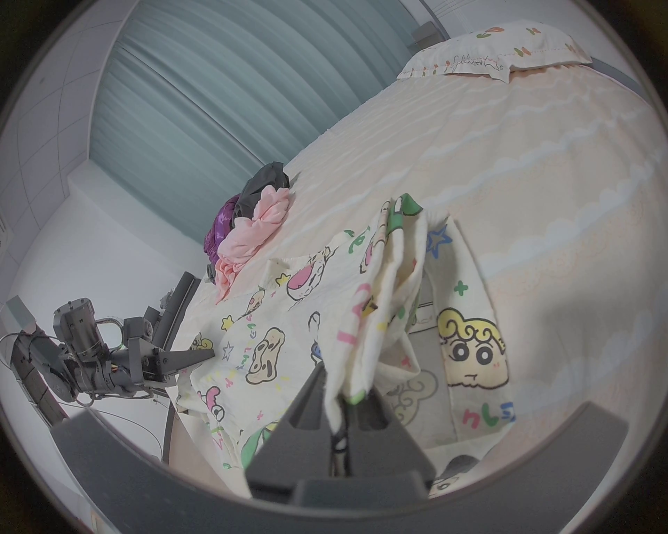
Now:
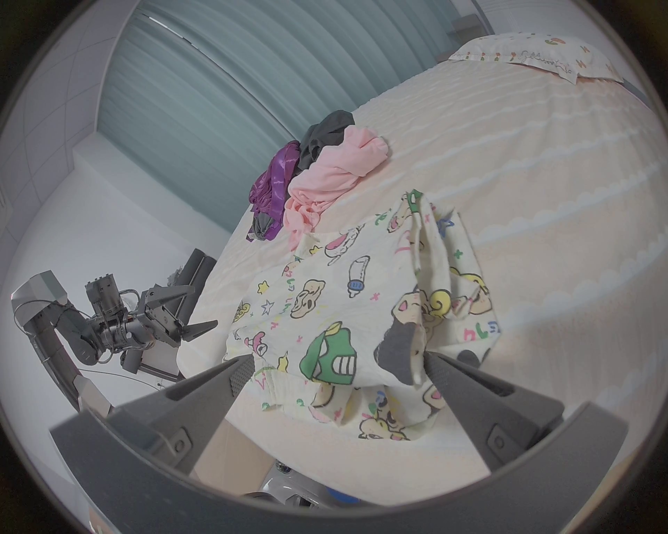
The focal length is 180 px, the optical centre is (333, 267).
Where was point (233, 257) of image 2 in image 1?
[202, 291]
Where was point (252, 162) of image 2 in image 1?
[232, 191]
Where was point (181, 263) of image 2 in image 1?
[172, 285]
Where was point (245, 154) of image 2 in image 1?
[225, 184]
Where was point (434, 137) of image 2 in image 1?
[311, 203]
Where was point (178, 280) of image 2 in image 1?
[170, 302]
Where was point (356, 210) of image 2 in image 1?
[246, 279]
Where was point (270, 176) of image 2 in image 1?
[214, 232]
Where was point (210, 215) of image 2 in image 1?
[198, 238]
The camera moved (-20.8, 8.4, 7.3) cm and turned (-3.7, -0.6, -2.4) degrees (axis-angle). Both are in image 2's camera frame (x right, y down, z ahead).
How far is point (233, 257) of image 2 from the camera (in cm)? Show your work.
Match in image 1: (202, 291)
Lens distortion: too large to triangulate
Estimated depth ≈ 66.6 cm
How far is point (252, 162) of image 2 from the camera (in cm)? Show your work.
Match in image 1: (232, 191)
Lens distortion: too large to triangulate
Estimated depth ≈ 150.4 cm
